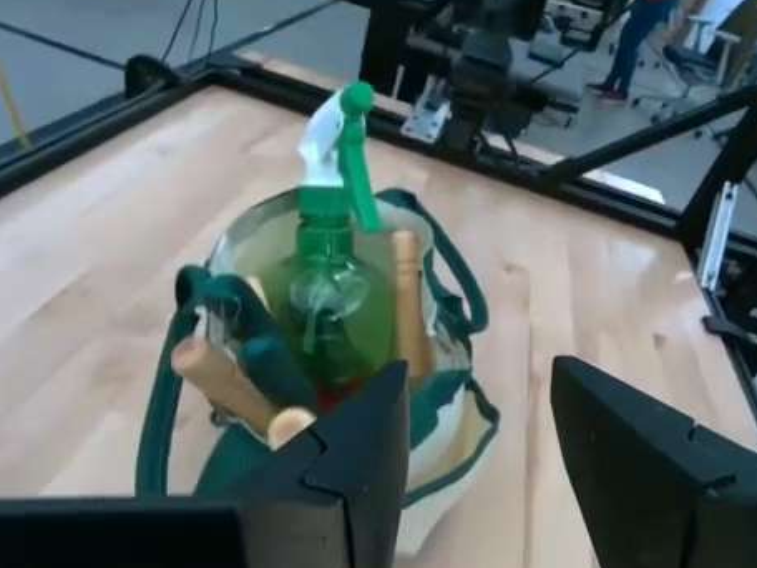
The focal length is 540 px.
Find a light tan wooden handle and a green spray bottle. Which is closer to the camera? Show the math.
Light tan wooden handle: pixel (203, 366), depth ≈ 20.1 cm
Green spray bottle: pixel (332, 301), depth ≈ 31.7 cm
Compare the depths: 20.1 < 31.7
Closer: light tan wooden handle
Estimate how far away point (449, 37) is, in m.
1.013
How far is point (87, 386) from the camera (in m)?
0.350
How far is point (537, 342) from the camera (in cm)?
51.3
